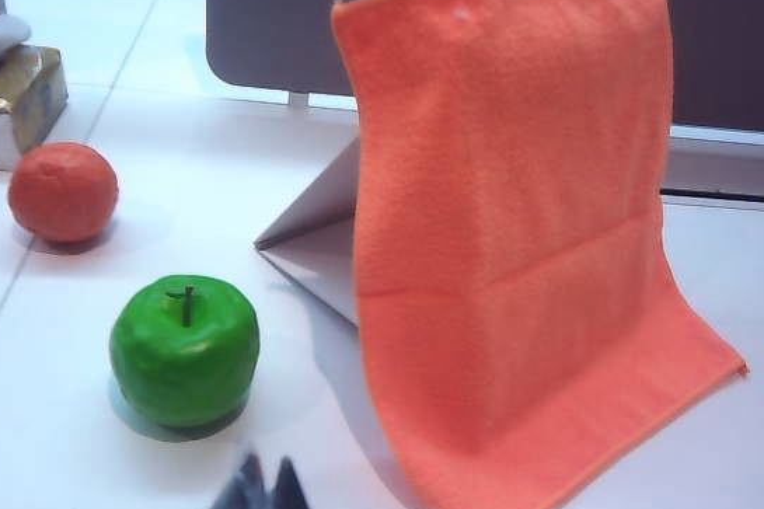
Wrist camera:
[request] Which word should not go in the gap of 'in real life, the cloth @ 534,340 is ___ than the reddish-orange ball', bigger or smaller? Answer in JSON.
[reply] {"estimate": "smaller"}
[request] If the reddish-orange ball and the cloth @ 534,340 were moved into a crowded drawer, which would need the larger clear patch, the cloth @ 534,340 or the reddish-orange ball? Answer in JSON.
[reply] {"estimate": "the cloth"}
[request] If the green apple and the reddish-orange ball were packed into a tray keeping their left-to-right order from the photo, which end would the green apple go in, right or left? Answer in JSON.
[reply] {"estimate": "right"}
[request] If this camera image were flipped horizontally twice, which side of the green apple would the reddish-orange ball be on: left or right? Answer in JSON.
[reply] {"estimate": "left"}
[request] If the photo were rotated 90 degrees clockwise, which would be further left: the reddish-orange ball or the green apple? Answer in JSON.
[reply] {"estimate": "the green apple"}
